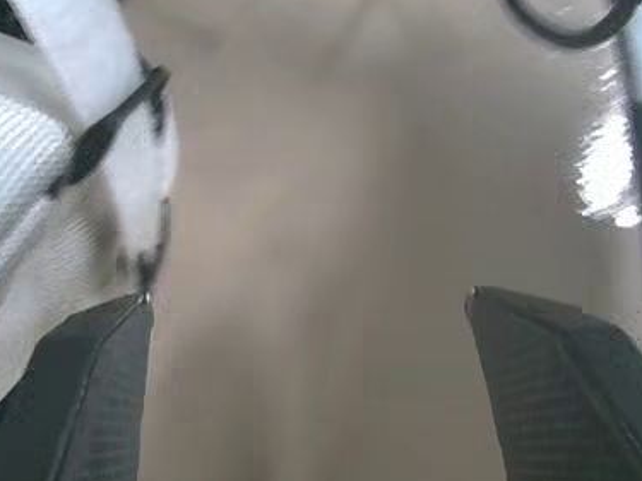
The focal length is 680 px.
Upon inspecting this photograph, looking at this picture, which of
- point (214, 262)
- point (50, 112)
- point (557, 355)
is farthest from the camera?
point (214, 262)

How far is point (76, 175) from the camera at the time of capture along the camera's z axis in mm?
100

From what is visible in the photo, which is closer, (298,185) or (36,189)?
(36,189)

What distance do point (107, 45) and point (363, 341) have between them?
8.1cm

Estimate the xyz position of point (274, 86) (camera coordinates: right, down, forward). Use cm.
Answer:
(-1.5, -4.8, 21.4)

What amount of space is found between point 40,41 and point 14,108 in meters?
0.012

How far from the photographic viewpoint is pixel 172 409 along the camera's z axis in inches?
4.87

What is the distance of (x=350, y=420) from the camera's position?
133 mm

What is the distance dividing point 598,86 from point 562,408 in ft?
0.728

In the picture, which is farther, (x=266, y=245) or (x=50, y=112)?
(x=266, y=245)

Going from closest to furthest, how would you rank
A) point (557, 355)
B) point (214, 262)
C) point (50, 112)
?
point (557, 355) < point (50, 112) < point (214, 262)

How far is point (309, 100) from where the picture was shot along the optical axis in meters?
0.214

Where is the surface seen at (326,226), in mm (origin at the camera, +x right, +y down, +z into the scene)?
(1, -3, 173)

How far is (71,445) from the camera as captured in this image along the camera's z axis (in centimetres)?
6.1

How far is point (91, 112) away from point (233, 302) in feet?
0.194

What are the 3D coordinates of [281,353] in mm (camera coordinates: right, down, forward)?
(-8, 24, 140)

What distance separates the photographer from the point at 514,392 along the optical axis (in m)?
0.089

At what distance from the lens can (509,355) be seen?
0.091m

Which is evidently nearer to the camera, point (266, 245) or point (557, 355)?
point (557, 355)

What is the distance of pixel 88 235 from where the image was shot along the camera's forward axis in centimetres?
11.4

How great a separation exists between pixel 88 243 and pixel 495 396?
2.80 inches

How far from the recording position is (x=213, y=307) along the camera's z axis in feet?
0.472

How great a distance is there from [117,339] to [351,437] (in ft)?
0.207
